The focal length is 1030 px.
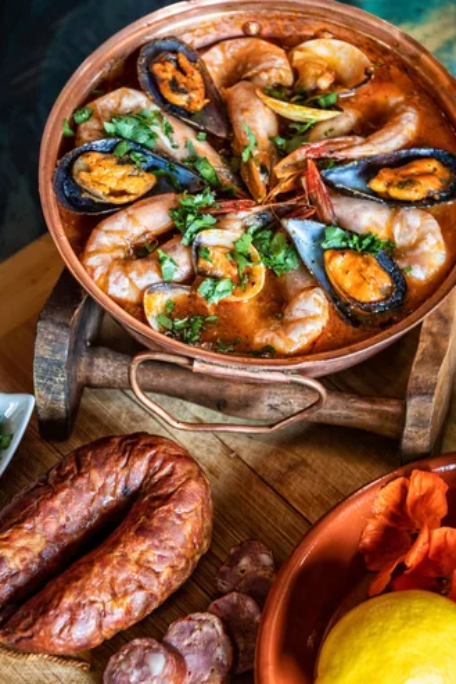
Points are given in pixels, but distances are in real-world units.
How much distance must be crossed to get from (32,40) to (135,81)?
48.9 inches

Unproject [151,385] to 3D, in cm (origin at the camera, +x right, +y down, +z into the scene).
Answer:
(-20, 12, 277)

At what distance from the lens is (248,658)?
2.43 m

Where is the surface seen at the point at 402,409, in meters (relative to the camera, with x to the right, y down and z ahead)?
(0.45, 0.17, 2.64)

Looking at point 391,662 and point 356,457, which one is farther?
point 356,457

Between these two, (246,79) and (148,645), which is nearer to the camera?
(148,645)

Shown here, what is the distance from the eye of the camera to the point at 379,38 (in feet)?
9.37

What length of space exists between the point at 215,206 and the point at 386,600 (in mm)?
1075

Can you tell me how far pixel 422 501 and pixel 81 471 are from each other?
32.5 inches

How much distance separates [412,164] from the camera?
2.63 m

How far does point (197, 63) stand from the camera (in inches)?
112

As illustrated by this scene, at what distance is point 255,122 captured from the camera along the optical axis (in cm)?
272

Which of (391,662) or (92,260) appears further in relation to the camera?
(92,260)

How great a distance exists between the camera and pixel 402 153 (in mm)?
2658

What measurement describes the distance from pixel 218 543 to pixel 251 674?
36 centimetres

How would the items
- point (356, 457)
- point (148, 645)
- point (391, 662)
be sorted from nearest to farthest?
point (391, 662), point (148, 645), point (356, 457)

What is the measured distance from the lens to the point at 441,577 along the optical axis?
225 centimetres

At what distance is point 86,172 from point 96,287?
34cm

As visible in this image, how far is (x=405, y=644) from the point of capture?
1.94 m

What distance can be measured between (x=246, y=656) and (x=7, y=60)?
8.20 ft

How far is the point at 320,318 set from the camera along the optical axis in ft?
8.14

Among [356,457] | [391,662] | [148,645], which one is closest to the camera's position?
[391,662]

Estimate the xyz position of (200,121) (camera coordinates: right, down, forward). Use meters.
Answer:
(-0.08, -0.60, 2.80)
